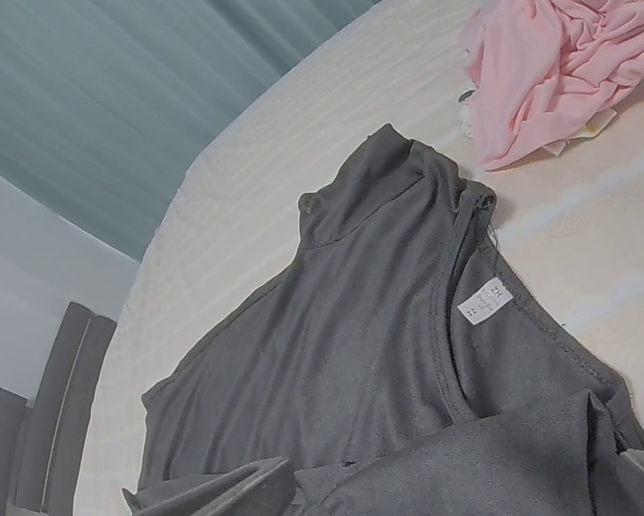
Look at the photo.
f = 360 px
Operator: Based on this photo, what's the distance between the surface at (446,116) and the surface at (311,410)?
Robot: 31.8 cm
Operator: does the surface at (163,96) sit further than 200 cm away from the lens
Robot: no
Operator: How far does the surface at (578,104) lie from the point of view of this shot?
Robot: 20.2 cm
Operator: How far into the scene is the surface at (218,242), counting from the camera?
Robot: 68.1 cm
Operator: distance from camera to the surface at (446,116)?
Robot: 36.1 cm
Operator: 60 cm: is the surface at (330,68) farther than that from the camera?
Robot: yes
Operator: Give me the depth of the surface at (311,410).
Robot: 27.1 cm
Operator: From this vantage point, how far off is the surface at (552,408)?
Robot: 13.0 cm
